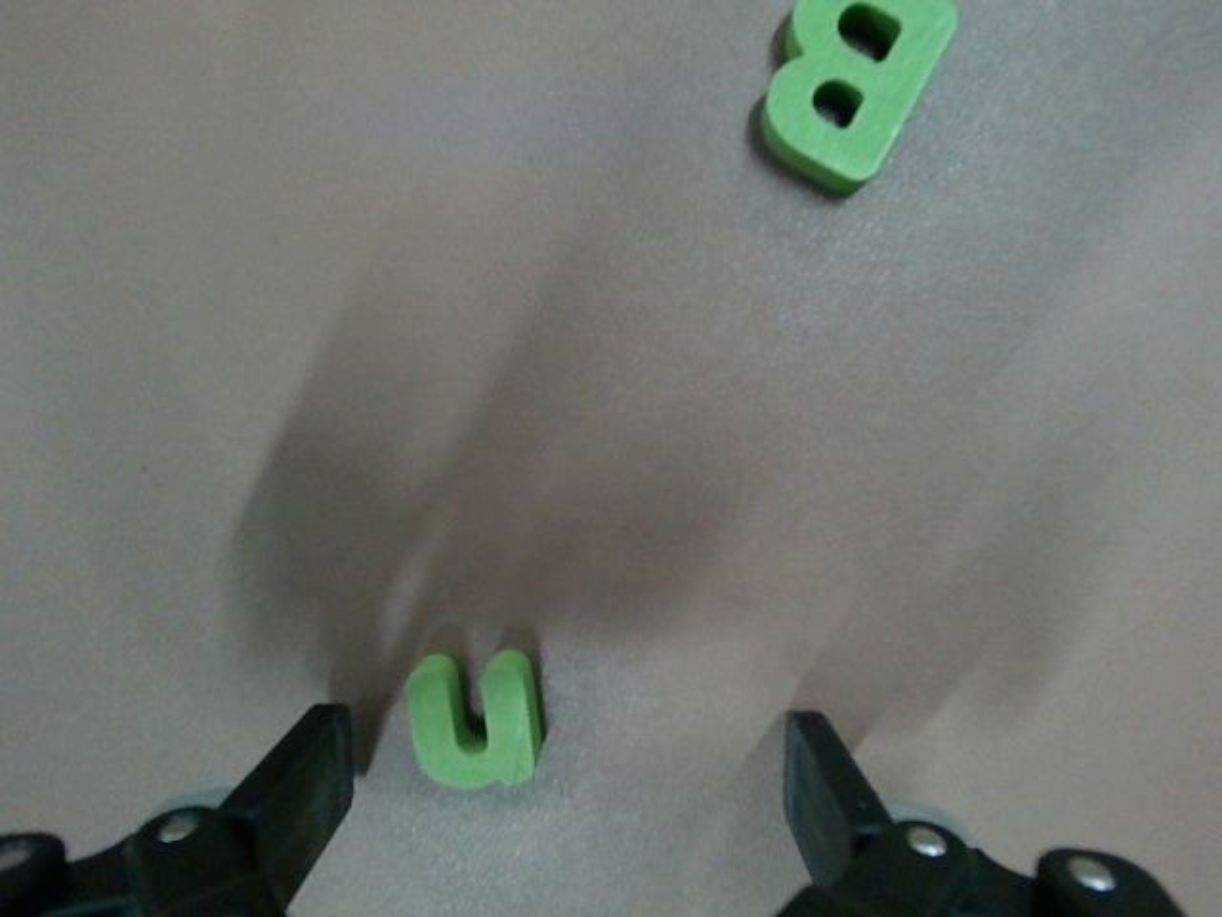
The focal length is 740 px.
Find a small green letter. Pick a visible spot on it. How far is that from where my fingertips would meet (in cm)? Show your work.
Where the fingertips would meet: at (570, 746), depth ≈ 16.4 cm
Small green letter: at (461, 759), depth ≈ 13.8 cm
Forward = object depth - fingertip depth = 13.8 - 16.4 = -2.6 cm
Right of the fingertips ≈ -1.9 cm
Down from the fingertips ≈ -0.7 cm
Distance = sqrt(forward^2 + right^2 + down^2) = sqrt((-2.6)^2 + (-1.9)^2 + (-0.7)^2) = 3.3 cm
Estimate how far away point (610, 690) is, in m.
0.143
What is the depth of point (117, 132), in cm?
13.3
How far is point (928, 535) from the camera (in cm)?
13.5
